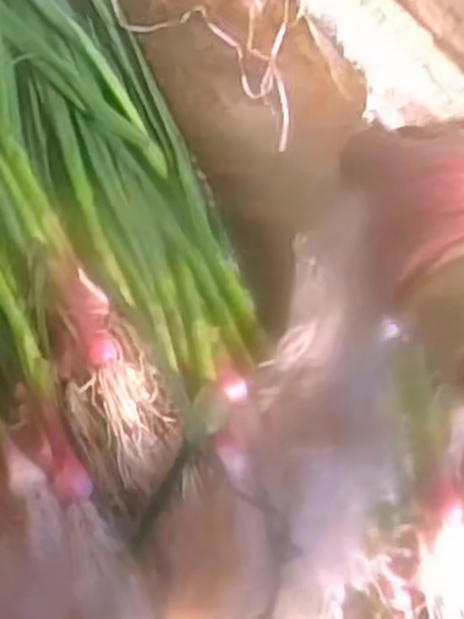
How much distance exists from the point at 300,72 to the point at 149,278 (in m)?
0.142

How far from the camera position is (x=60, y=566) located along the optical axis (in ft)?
1.214

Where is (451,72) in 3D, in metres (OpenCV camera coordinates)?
(0.111, -0.122, 0.480)

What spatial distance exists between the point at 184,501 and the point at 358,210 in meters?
0.159

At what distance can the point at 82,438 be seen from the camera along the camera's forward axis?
0.392 m

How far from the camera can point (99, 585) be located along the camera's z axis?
0.371 meters

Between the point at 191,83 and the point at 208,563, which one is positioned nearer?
the point at 208,563

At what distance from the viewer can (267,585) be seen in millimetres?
387

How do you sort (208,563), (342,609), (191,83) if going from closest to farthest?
(208,563) → (342,609) → (191,83)

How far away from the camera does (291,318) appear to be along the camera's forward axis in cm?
42.3

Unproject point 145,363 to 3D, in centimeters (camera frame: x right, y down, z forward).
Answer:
(-4.0, 2.5, 38.3)

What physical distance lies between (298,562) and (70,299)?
0.164 m

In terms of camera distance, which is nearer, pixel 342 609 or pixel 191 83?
pixel 342 609

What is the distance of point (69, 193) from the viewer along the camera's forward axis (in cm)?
43.4

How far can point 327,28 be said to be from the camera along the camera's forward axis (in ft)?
1.457

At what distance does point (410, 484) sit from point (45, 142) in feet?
0.861

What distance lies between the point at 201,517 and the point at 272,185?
0.594ft

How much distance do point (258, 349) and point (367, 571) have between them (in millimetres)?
131

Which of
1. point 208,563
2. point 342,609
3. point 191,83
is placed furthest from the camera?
point 191,83

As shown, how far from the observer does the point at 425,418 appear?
46.8cm

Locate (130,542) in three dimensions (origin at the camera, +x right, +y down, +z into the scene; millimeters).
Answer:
(-46, 105, 378)

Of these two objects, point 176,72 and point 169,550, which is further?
point 176,72

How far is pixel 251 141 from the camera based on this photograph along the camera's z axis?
479 mm
